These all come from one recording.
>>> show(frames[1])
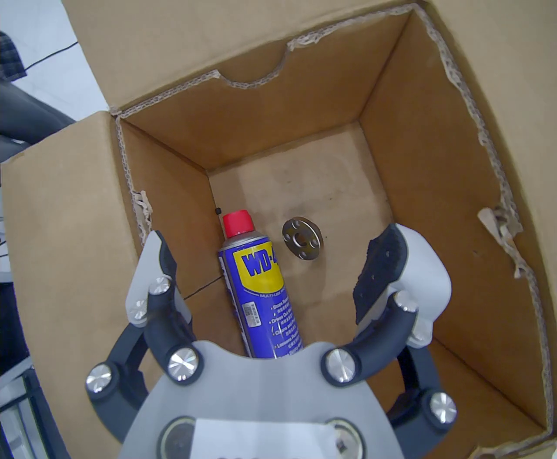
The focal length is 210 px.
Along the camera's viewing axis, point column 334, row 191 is 26.9 centimeters out.
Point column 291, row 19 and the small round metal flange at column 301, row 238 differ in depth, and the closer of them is point column 291, row 19.
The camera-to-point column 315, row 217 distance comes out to 27.2 centimeters.
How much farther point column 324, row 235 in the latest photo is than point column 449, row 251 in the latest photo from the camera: 9.6 centimeters.
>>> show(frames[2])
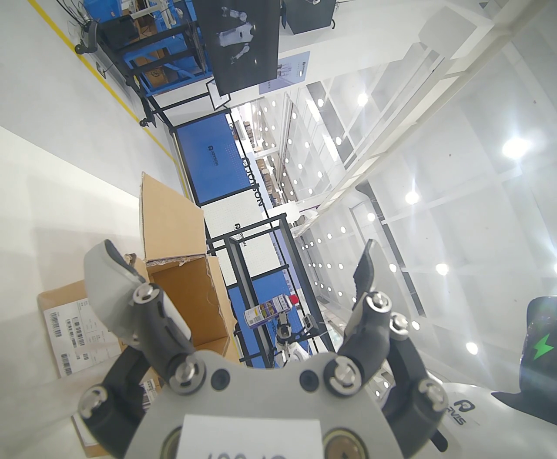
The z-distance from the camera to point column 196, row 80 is 305.8 centimeters.
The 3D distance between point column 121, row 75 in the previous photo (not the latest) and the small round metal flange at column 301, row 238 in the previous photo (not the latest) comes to 21.8 centimeters.
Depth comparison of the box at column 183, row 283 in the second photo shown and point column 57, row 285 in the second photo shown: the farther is the box at column 183, row 283 in the second photo shown.
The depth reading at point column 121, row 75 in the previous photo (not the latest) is 13.6 centimeters.
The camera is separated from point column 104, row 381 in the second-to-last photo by 6.3 centimeters.
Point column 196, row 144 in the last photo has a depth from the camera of 362.6 centimeters.
